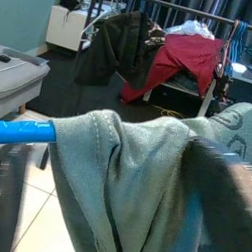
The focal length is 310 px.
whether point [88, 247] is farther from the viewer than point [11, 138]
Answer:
yes
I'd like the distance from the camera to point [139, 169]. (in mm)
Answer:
104 mm
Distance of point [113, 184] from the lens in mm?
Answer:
104 mm
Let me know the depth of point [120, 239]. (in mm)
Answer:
110 mm
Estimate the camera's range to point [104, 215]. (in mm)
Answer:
106 mm
